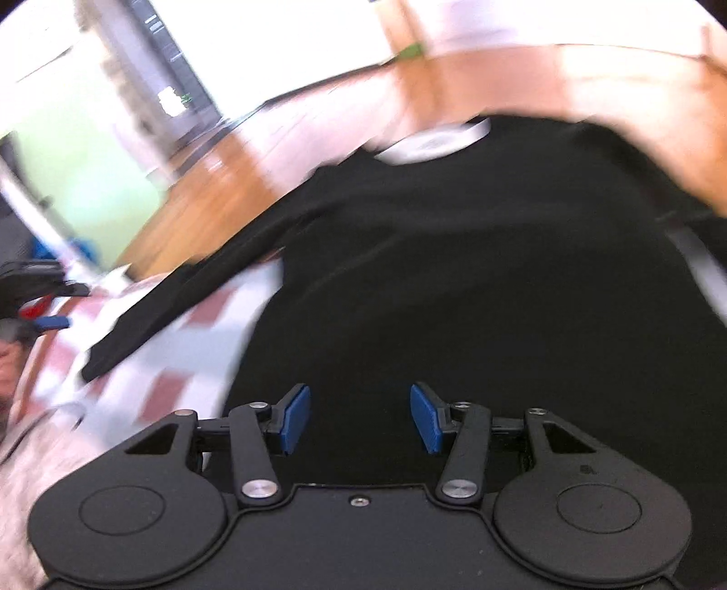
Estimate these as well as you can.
[request] What depth does the camera see pixel (405, 173) at? A rough figure will do.
[reply] 0.38 m.
[request] What's the additional depth of pixel (503, 189) compared with pixel (423, 395)? A rough figure will do.
[reply] 0.18 m.
[request] Work out how far pixel (547, 304) is from the camera's viewpoint. A rough figure will do.
[reply] 0.20 m.
[request] Please tell me the depth of the black long-sleeved sweater located at (477, 272) as seen from the camera. A rough figure will do.
[reply] 0.24 m.
[request] how far pixel (405, 173) from the black long-sleeved sweater located at (477, 272)
A rough figure will do.
[reply] 0.20 m.
